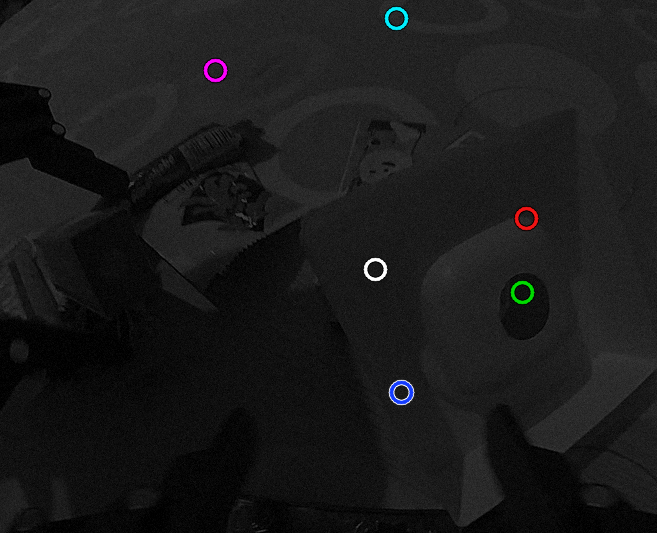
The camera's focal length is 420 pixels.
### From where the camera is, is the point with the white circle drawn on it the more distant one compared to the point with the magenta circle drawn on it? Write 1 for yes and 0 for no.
0

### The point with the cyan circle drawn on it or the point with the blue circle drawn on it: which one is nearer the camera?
point with the blue circle drawn on it

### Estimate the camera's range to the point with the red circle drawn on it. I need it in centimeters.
12

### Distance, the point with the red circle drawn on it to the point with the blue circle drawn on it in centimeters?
7

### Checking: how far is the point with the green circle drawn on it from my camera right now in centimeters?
12

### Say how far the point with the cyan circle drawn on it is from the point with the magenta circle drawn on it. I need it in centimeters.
15

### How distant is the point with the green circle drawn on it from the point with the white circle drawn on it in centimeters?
5

